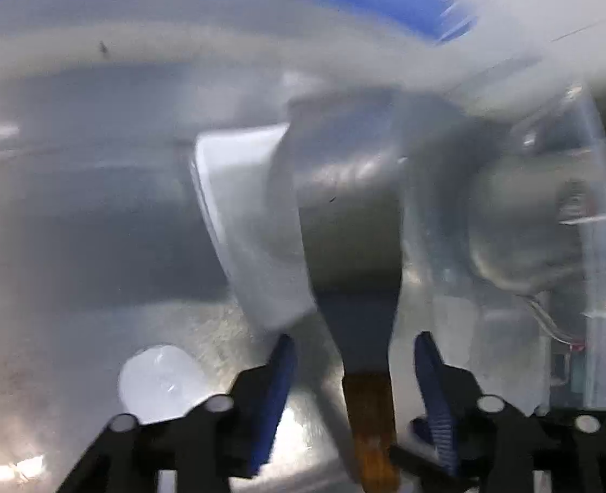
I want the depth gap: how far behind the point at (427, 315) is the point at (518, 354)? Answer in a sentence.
My estimate is 0.058 metres.
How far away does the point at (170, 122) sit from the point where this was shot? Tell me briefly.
Roughly 0.173 metres.
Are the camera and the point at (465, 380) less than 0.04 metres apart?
no
